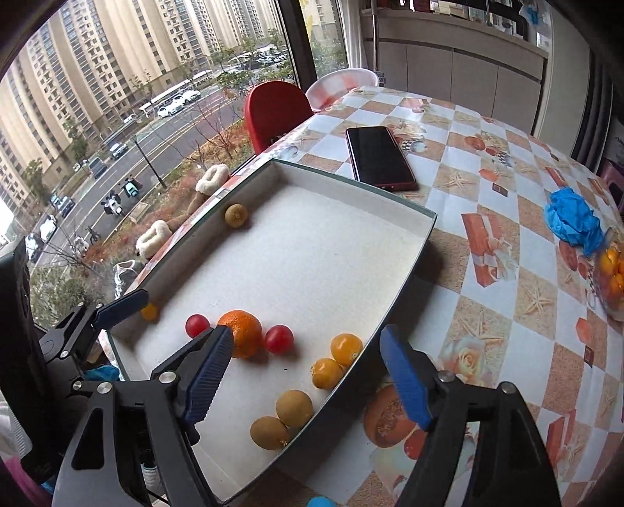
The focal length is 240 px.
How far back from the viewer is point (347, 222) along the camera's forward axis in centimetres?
24.5

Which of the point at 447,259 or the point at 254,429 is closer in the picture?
the point at 254,429

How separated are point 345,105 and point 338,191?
1.013 ft

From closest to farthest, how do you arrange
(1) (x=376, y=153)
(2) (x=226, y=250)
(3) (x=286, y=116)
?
(2) (x=226, y=250)
(1) (x=376, y=153)
(3) (x=286, y=116)

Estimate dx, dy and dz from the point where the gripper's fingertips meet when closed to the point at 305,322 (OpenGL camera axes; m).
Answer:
(-0.002, -0.009, -0.065)

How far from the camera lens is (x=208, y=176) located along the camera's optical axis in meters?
0.868

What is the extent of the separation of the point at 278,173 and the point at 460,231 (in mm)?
230

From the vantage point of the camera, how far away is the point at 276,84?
76.3 cm

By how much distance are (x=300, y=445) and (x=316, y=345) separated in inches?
3.22

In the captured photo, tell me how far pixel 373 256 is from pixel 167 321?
0.714 feet

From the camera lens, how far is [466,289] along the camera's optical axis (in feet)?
0.597

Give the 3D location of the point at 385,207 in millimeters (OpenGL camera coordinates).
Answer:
(80, 59, -226)

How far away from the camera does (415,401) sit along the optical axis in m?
0.065

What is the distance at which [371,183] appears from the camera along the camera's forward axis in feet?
0.867

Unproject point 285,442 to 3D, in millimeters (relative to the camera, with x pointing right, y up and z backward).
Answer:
(-14, -118, -130)

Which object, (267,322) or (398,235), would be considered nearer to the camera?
(267,322)

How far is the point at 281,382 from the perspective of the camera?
16.9 centimetres

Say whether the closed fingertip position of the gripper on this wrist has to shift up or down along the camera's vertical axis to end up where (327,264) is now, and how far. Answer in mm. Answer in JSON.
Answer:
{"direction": "up", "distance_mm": 39}

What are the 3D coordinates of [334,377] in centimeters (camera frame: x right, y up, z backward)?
(1.9, -7.5, -14.8)

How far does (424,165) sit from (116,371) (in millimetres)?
388

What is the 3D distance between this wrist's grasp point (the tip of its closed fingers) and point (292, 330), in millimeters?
66

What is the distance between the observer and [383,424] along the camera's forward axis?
0.141 meters

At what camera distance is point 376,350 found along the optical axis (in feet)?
0.570

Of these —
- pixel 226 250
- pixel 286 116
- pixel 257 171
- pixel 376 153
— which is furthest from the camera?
pixel 286 116

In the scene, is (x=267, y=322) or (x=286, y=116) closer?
(x=267, y=322)

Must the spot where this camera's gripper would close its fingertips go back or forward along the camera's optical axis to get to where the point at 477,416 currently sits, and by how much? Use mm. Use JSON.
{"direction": "back", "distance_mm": 78}

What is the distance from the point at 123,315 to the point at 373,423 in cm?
21.6
